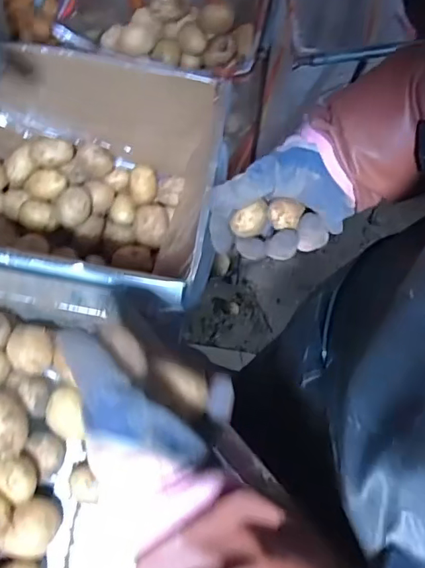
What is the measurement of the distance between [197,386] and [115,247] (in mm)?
403

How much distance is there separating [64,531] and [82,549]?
22mm

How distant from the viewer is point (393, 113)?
0.385 metres

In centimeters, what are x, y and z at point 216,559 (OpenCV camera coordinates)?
(0.0, 12.9, 24.9)

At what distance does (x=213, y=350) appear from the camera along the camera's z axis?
50.41 inches

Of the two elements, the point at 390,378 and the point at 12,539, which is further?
the point at 12,539

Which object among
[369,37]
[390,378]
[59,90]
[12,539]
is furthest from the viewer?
[369,37]

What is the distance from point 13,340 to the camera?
474 mm

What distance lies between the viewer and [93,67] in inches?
22.97

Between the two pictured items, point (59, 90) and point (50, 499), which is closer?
point (50, 499)

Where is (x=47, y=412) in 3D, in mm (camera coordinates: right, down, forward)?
(-151, 116, 459)

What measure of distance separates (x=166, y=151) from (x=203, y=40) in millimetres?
280

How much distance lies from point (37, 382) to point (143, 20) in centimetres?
65.0

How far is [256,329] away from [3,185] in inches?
29.92

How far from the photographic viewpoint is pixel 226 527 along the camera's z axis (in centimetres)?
26.0

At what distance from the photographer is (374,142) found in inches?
15.73

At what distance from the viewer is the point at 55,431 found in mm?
458

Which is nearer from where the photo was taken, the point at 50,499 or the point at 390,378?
the point at 390,378

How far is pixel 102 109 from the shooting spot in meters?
0.653

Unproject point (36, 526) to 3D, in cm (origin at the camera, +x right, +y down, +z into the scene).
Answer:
(-15.0, 20.3, 42.7)

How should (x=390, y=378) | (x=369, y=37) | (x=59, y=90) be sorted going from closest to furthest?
1. (x=390, y=378)
2. (x=59, y=90)
3. (x=369, y=37)

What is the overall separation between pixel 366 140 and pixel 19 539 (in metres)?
0.422

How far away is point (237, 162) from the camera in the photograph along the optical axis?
40.28 inches
